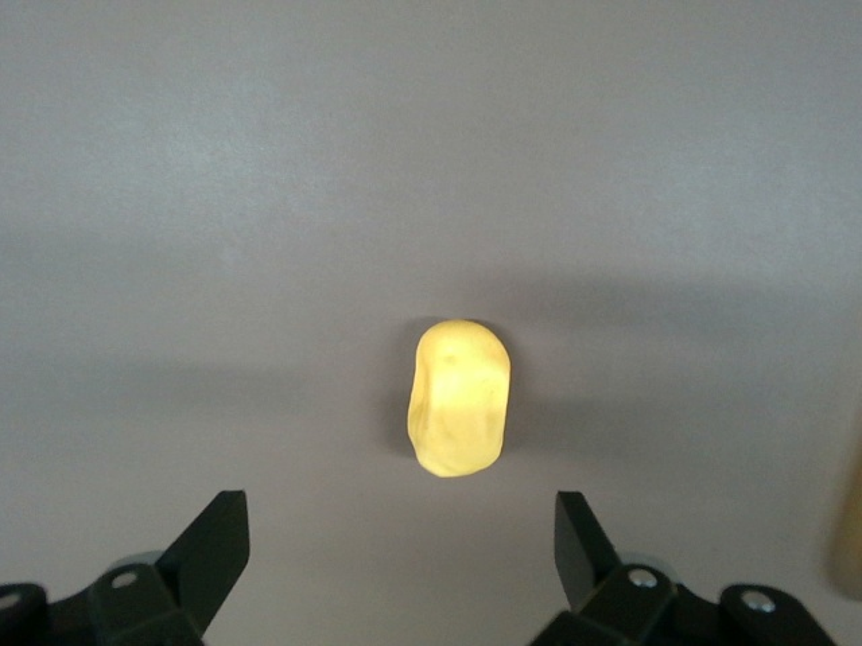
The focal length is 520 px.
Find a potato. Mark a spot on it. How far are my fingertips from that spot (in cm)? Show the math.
Where the fingertips would meet: at (402, 525), depth ≈ 16.4 cm
Potato: at (459, 396), depth ≈ 29.0 cm
Ahead = object depth − fingertip depth = 29.0 − 16.4 = 12.6 cm
Right of the fingertips ≈ 2.4 cm
Down from the fingertips ≈ -2.5 cm
Straight-line distance = √(ahead² + right² + down²) = √(12.6² + 2.4² + (-2.5)²) = 13.1 cm
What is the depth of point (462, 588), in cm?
36.6
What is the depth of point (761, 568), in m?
0.358
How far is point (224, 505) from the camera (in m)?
0.139
